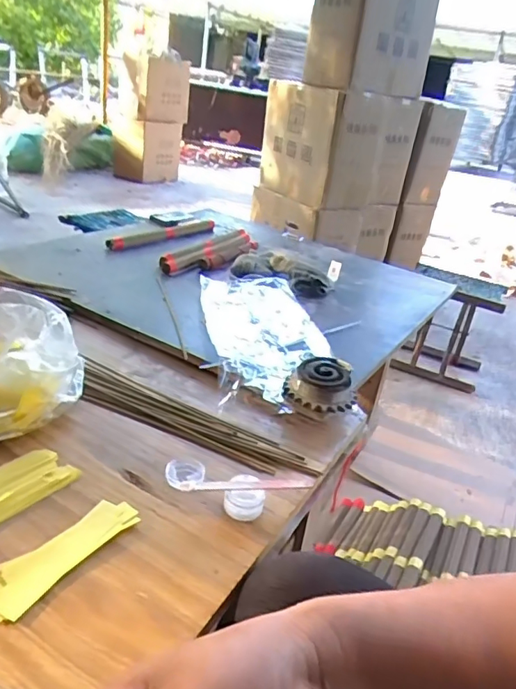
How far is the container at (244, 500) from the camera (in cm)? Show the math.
Endpoints: (243, 474), (243, 522)
Physical span: about 4.4 cm
Apparent span = 522 - 474 = 48 px
Focal length: about 520 px
Depth = focal length * physical span / apparent span = 520 * 4.4 / 48 = 47.7 cm
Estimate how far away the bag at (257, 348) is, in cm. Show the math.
Endpoints: (199, 280), (283, 400)
Physical span: about 21.7 cm
Apparent span = sqrt((283 - 199)^2 + (400 - 280)^2) = 146 px
Depth = focal length * physical span / apparent span = 520 * 21.7 / 146 = 77.3 cm
